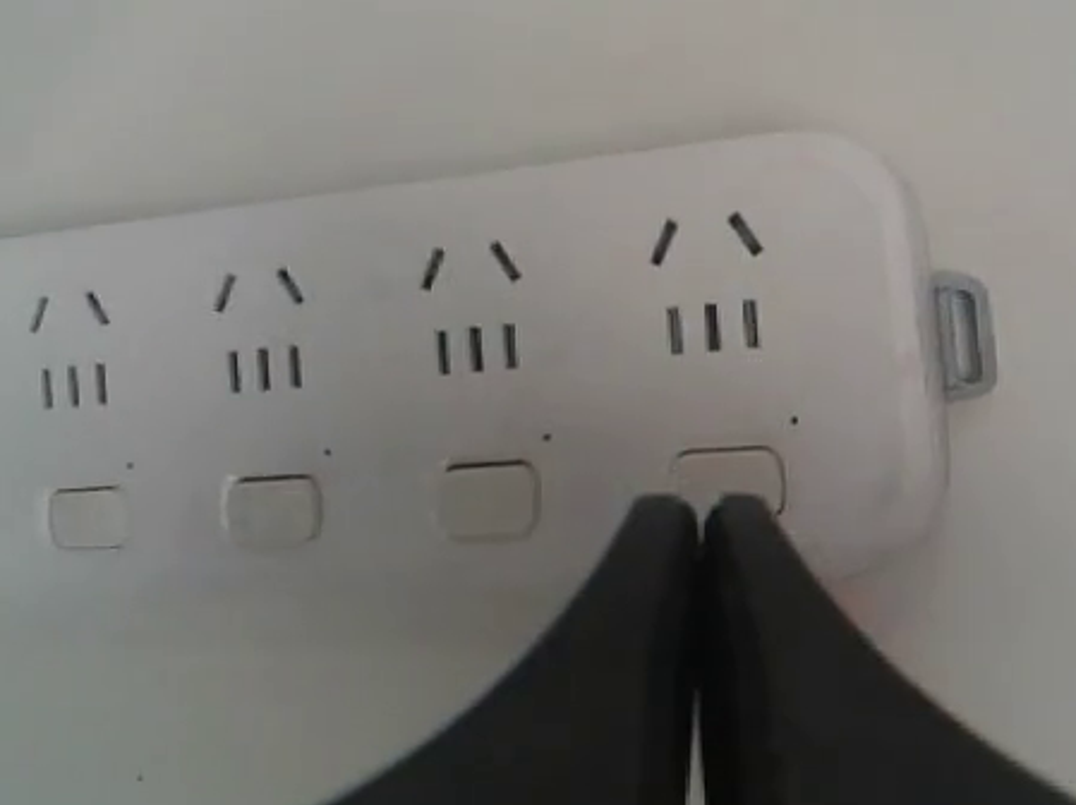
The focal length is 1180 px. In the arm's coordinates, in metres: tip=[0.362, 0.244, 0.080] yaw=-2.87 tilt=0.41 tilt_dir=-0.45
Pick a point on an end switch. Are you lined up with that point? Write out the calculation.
End switch: pixel (746, 470)
Where the gripper would land: (817, 499)
Offset right in the picture ~ -0.011 m
Offset up in the picture ~ 0.003 m
Picture right, in the arm's axes = (cos(yaw), sin(yaw)) = (cos(-2.87), sin(-2.87)) = (-0.963, -0.268)
Picture up, in the arm's axes = (-sin(yaw), cos(yaw)) = (0.268, -0.963)
Move = offset right * picture right + offset up * picture up = -0.011 * (-0.963, -0.268) + 0.003 * (0.268, -0.963) = (0.011, 0.000) m
New position = tip + move = (0.362, 0.244) + (0.011, 0.000) = (0.373, 0.244) m
Distance to move = sqrt(0.011**2 + 0.000**2) = 0.011 m
Lined up (within 0.02 m)? 0.011 < 0.02, so yes
